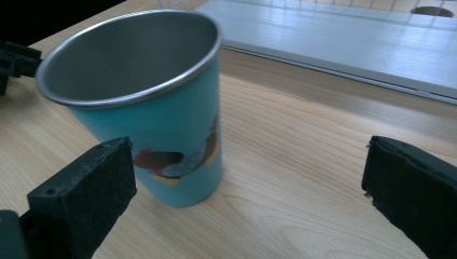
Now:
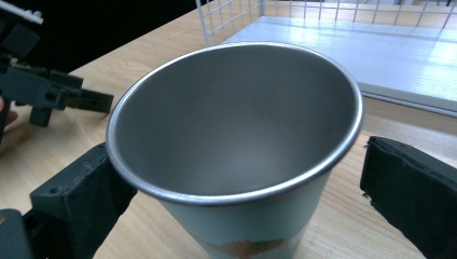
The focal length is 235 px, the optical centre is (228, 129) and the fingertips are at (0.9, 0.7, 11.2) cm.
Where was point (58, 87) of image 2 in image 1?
[12, 55]
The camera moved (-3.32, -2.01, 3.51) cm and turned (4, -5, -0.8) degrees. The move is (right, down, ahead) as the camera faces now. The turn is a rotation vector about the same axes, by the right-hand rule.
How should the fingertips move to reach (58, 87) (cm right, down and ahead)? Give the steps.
In image 1: (12, 55)
Lens distortion: small
Corrected for the turn = (12, 55) rotated by (-4, 5, 0.8) degrees = (51, 75)
Disparity in y = 75 - 87 = -12 px
Pixels from centre = 75 - 129 = -54 px
Depth = (focal length * move down - pixels from centre * move ahead) / disparity = (235 * (-2.01) - (-54) * 3.51) / (-12) = (-472.35 - (-189.54)) / (-12) = -282.81 / (-12) = 23.6 cm
Right of the camera = (x - centre x) * depth / focal length = (58 - 228) * 23.6 / 235 = -17.1 cm
Down from the camera = (y - centre y) * depth / focal length = (87 - 129) * 23.6 / 235 = -4.2 cm
Offset = (right, down, depth) - fingertips = (-17.1, -4.2, 23.6) - (0.9, 0.7, 11.2) = (-18.0, -4.9, 12.4) cm
Would closing now pinch that exact spot? no
